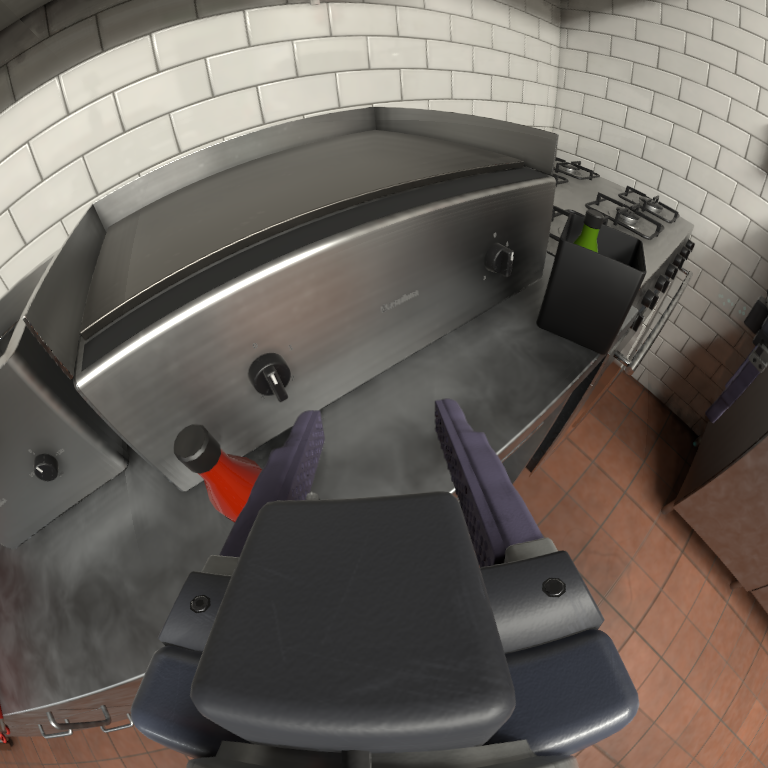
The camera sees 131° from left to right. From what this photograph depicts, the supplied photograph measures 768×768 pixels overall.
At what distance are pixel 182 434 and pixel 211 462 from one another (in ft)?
0.07

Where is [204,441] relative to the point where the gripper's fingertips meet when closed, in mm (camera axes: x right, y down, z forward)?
(-91, 12, -10)

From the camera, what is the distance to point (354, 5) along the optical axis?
43.5cm

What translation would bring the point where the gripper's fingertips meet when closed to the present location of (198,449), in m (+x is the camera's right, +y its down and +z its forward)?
(-0.094, 0.016, -0.013)

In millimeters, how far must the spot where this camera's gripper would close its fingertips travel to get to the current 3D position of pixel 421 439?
157

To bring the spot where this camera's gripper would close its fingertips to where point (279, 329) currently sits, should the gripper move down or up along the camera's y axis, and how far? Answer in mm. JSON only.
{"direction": "up", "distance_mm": 60}

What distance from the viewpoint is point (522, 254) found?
0.39m

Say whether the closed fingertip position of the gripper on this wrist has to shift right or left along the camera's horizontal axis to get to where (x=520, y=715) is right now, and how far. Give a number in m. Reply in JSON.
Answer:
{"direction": "right", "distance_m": 0.021}

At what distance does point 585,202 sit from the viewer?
0.77 m

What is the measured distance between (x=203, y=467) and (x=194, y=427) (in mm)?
22

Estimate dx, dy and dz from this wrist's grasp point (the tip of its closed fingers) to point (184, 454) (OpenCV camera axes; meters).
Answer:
(-0.102, 0.019, -0.015)

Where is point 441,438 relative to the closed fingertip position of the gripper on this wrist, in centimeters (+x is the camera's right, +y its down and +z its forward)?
(2.8, 0.6, -2.1)

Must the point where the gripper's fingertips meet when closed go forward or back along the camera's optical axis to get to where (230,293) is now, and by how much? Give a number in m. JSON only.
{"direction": "forward", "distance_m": 0.041}

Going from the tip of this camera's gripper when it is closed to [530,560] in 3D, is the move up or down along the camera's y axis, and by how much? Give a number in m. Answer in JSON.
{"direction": "down", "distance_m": 0.017}

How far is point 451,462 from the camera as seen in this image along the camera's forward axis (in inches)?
4.97

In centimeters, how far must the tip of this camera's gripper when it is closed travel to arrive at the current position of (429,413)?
17.4

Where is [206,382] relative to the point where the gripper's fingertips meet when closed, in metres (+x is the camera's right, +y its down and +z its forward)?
(-0.134, -0.019, 0.066)

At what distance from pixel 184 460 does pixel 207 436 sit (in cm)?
1.8

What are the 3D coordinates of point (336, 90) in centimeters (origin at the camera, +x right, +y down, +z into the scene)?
(-11.7, -72.3, 60.2)

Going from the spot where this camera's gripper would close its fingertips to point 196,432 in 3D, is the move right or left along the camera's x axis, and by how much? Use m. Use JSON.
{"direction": "left", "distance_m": 0.099}
